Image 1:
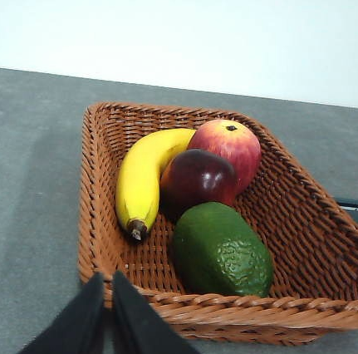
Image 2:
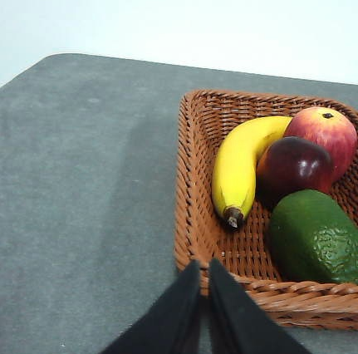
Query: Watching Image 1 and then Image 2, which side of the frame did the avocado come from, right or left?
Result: left
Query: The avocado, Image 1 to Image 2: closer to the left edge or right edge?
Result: right edge
